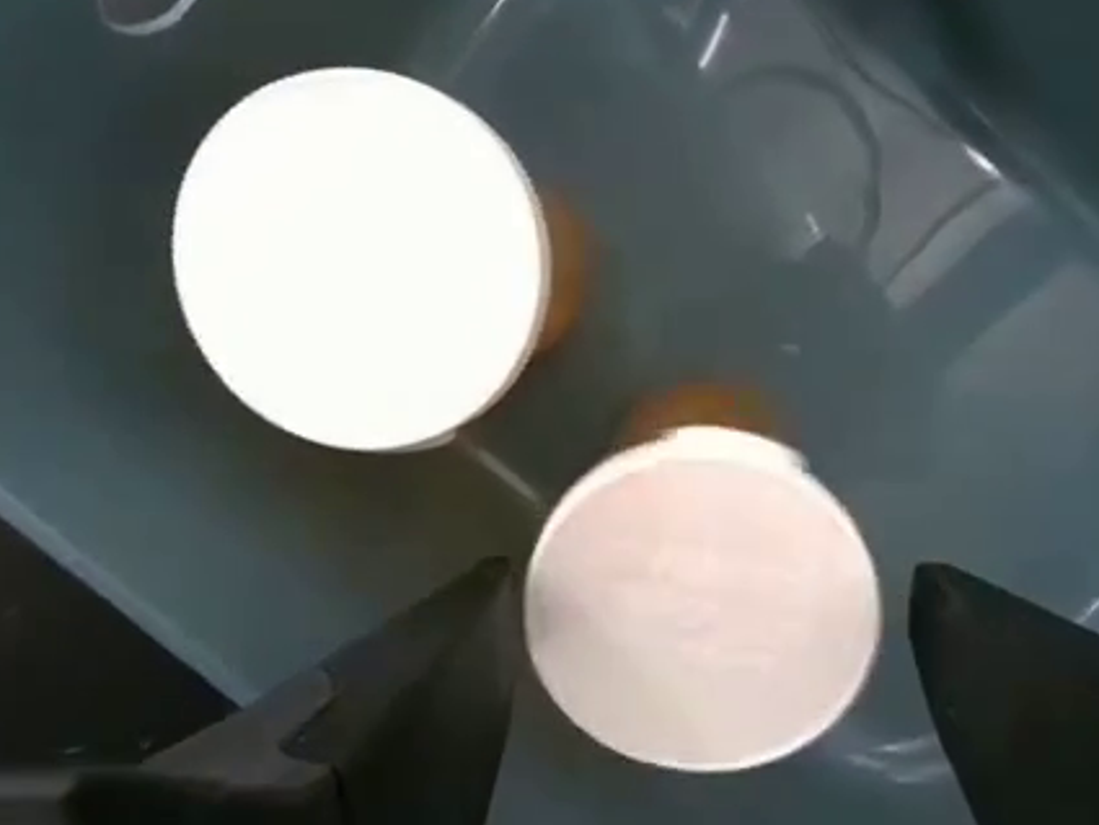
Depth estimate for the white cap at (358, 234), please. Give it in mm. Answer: 100 millimeters
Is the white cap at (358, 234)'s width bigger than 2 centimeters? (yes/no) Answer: yes
